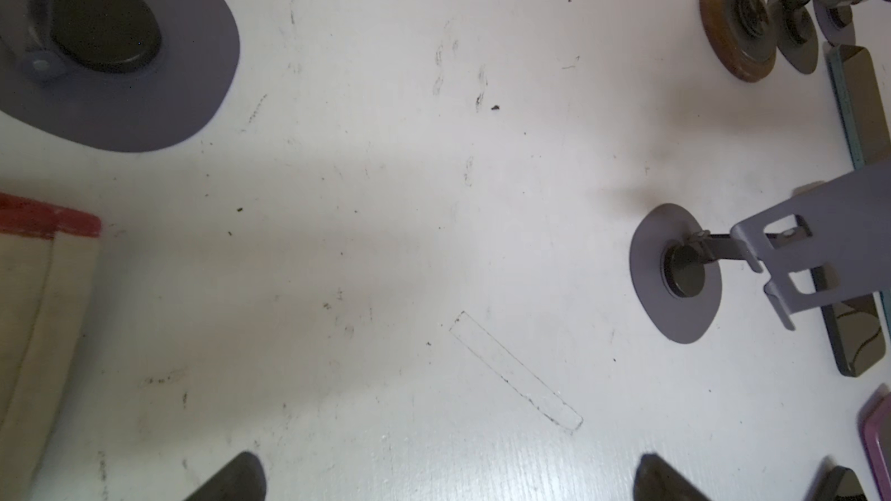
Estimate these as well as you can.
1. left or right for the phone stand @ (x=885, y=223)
right
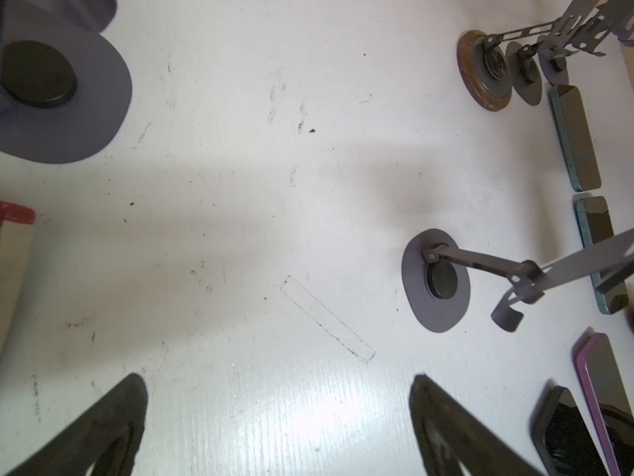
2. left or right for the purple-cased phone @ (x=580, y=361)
right
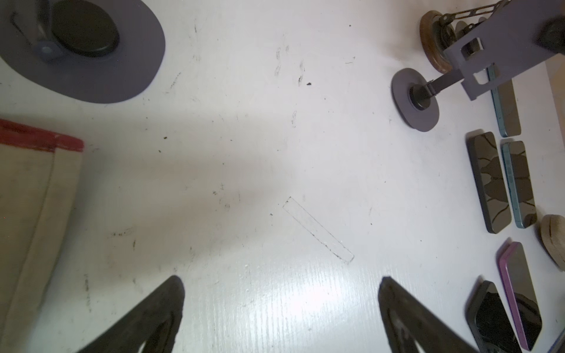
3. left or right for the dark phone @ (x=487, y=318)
right
